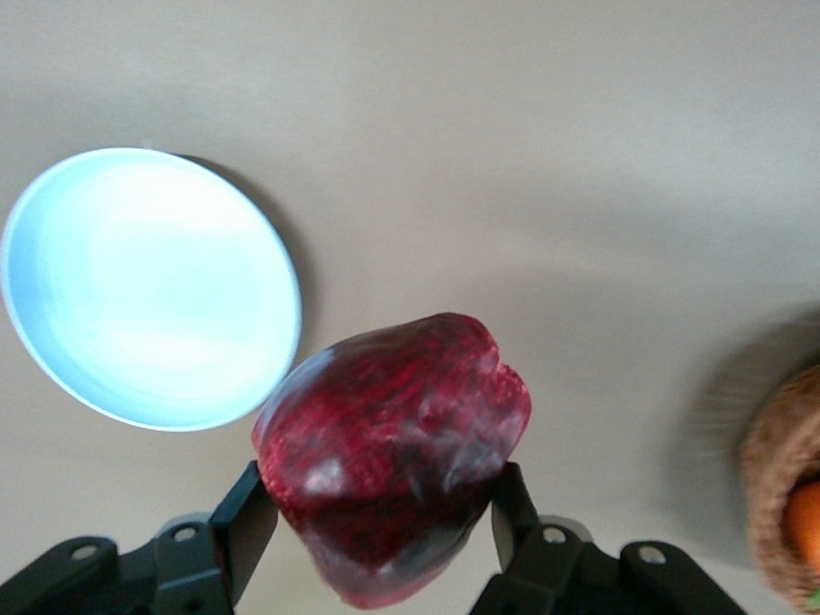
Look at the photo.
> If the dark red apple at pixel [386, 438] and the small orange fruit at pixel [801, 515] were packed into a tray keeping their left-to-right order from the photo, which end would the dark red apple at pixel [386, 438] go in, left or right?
Left
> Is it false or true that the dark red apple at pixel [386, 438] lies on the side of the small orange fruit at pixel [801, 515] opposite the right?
True
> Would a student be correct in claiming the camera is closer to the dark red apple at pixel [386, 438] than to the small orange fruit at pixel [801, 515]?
Yes
